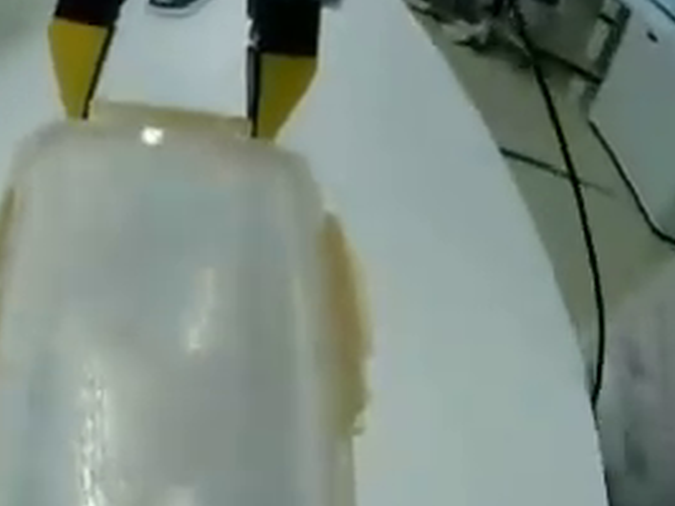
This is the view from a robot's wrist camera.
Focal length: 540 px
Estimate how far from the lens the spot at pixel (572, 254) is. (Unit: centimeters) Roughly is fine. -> approximately 185 centimeters
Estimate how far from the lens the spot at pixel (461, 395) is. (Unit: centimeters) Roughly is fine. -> approximately 28 centimeters
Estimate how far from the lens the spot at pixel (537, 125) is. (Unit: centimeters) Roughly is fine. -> approximately 242 centimeters
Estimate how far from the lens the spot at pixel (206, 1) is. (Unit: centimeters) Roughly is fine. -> approximately 55 centimeters
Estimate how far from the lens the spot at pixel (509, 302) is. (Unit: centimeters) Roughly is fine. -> approximately 34 centimeters
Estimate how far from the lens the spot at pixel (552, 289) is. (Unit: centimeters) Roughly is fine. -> approximately 36 centimeters
